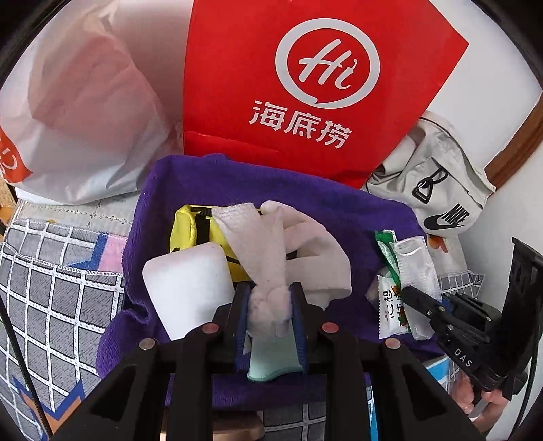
d(the white glove @ (315, 257), pixel (102, 309)):
7.1 inches
d(the red paper bag @ (305, 85), the white foam block @ (186, 288)):
6.7 inches
d(the purple towel @ (203, 183), the bunched white cloth strip @ (258, 250)):
4.1 inches
d(pixel (287, 387), the yellow pouch @ (189, 230)):
5.6 inches
d(pixel (157, 125), pixel (303, 128)):
5.7 inches
d(pixel (123, 224), pixel (270, 187)):
6.1 inches
the yellow pouch @ (189, 230) range from camera:
5.9 inches
the bunched white cloth strip @ (258, 250) depth from viewpoint:
4.9 inches
